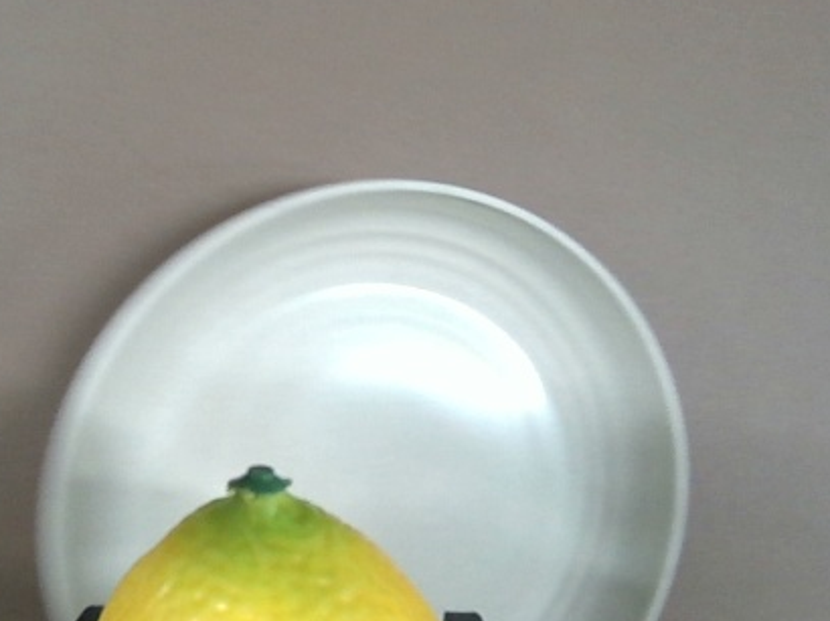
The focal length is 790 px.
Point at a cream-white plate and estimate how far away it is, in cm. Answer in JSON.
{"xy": [403, 342], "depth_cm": 23.2}
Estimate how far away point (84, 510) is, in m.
0.222
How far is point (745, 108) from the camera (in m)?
0.269
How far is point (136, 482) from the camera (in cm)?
22.8
